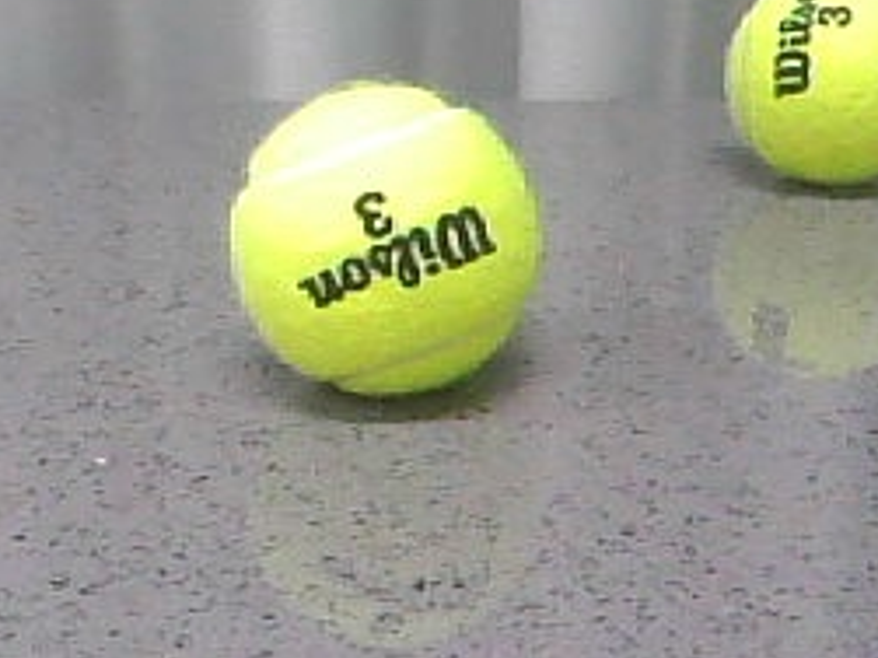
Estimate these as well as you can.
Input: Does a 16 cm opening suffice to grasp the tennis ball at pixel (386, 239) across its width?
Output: Yes.
